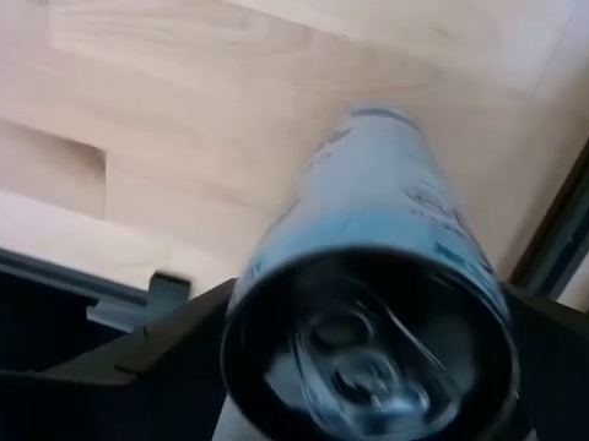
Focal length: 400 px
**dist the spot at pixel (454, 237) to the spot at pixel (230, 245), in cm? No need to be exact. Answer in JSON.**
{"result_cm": 19}

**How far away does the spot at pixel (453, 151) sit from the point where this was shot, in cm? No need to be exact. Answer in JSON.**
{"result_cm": 20}

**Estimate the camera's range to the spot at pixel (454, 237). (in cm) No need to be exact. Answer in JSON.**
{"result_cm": 8}

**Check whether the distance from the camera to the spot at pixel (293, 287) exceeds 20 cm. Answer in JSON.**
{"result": false}

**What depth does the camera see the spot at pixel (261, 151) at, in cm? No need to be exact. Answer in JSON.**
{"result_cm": 22}

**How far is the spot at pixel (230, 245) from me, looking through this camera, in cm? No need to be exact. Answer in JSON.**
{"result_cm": 25}

